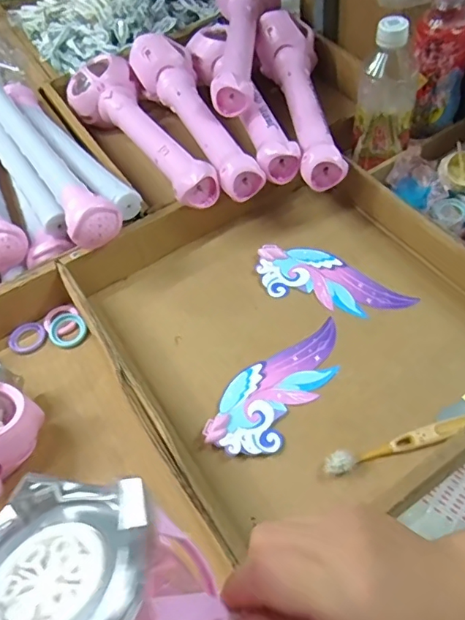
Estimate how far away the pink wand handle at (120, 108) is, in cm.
64.8
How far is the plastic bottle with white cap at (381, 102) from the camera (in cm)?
59.2
